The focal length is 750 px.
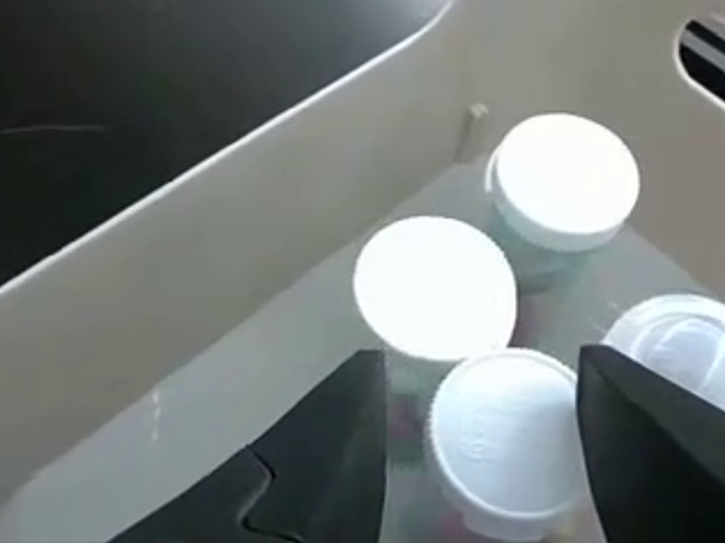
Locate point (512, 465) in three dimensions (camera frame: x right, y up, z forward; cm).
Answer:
(2.1, -2.7, 10.4)

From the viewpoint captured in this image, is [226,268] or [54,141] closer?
[226,268]

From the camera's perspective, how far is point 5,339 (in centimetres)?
13.2

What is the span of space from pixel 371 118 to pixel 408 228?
4.2cm

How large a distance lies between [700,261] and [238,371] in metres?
0.118

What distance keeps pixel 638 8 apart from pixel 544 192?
0.058 metres

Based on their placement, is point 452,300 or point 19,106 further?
point 19,106

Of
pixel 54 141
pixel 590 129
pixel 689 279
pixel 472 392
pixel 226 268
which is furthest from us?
pixel 54 141

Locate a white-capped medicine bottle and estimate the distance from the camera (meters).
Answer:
(505, 447), 0.106 meters

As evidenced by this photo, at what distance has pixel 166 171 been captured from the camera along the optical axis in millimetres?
214

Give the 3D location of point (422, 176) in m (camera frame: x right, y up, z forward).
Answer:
(0.016, 0.025, 0.199)

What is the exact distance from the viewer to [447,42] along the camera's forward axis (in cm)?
16.7

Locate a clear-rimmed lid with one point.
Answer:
(689, 362)

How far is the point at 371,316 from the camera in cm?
12.4

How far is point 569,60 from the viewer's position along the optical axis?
0.179 m

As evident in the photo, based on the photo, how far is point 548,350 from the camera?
0.601ft

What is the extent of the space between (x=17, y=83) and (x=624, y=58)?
0.561 ft

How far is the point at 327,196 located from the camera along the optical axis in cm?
17.5

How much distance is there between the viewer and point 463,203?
8.03 inches
